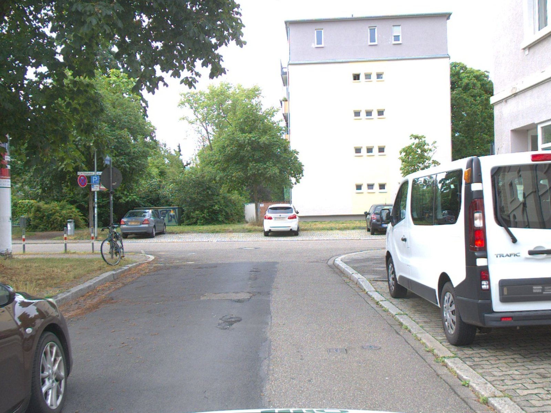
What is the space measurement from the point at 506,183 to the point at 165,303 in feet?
20.3

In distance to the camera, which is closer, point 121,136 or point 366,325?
point 366,325

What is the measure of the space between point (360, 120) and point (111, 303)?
118ft

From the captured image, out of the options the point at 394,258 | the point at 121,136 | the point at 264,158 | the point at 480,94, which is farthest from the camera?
the point at 480,94

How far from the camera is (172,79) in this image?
11048mm

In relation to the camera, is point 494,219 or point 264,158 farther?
point 264,158

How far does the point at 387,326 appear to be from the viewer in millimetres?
7322

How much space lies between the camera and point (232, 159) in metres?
33.0

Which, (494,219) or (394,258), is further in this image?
(394,258)

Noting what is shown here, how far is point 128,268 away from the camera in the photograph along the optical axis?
47.7 ft

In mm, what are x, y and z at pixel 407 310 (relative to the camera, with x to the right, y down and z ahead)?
(1957, 1468, 8264)

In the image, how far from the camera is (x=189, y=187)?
40.9 metres

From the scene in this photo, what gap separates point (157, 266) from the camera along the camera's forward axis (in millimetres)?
15632

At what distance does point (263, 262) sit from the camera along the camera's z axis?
15.1m

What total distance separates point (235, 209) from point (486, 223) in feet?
124

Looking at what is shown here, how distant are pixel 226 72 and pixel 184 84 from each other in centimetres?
206

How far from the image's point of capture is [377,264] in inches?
540

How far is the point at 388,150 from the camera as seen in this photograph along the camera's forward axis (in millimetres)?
43434

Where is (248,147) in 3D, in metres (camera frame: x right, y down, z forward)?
(-1.55, -3.24, 32.09)

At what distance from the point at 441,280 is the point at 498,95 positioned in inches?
381

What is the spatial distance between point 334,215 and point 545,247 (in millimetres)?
38530

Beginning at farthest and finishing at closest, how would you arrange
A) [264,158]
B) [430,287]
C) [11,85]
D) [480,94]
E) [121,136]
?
[480,94], [264,158], [121,136], [11,85], [430,287]

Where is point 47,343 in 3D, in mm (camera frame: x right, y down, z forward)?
(-1731, 991, 4225)
